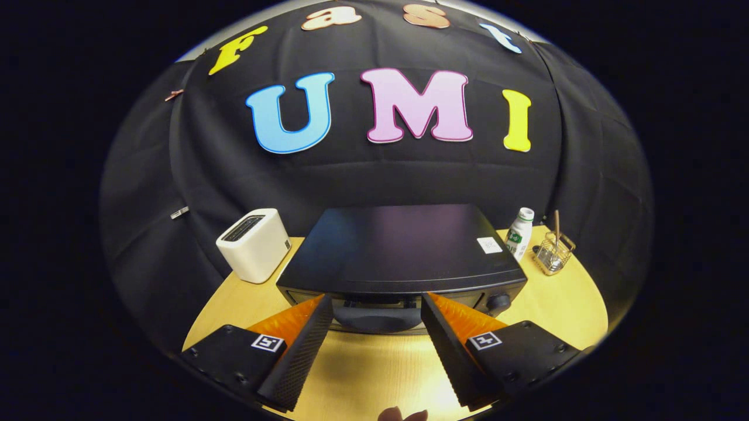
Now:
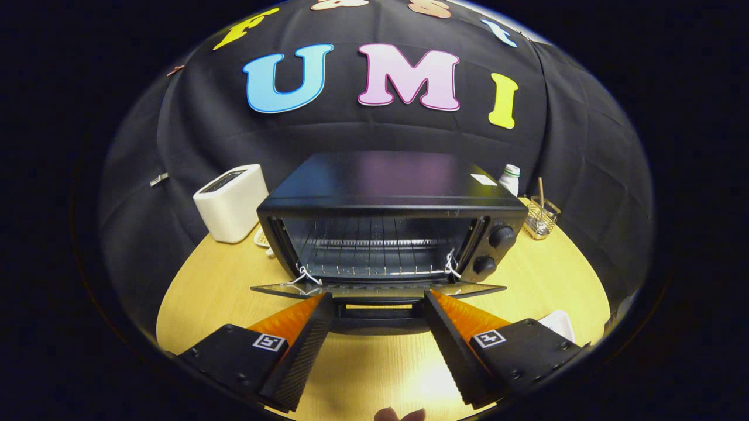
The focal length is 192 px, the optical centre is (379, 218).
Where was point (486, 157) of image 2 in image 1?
[504, 187]
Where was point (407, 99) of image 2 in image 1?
[418, 133]
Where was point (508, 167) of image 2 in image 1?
[521, 212]
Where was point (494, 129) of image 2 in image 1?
[510, 154]
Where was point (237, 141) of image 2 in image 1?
[252, 181]
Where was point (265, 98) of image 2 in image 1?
[275, 137]
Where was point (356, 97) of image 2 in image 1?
[365, 134]
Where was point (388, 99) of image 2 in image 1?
[398, 134]
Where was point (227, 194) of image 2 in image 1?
[248, 243]
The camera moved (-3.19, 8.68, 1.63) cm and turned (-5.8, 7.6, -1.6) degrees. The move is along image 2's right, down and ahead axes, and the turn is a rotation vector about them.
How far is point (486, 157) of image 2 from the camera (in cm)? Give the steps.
In image 1: (504, 187)
Lens distortion: too large to triangulate
Depth by eye ≈ 70.0 cm
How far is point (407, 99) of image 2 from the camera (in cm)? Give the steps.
In image 1: (418, 133)
Lens distortion: too large to triangulate
Depth by eye ≈ 53.0 cm
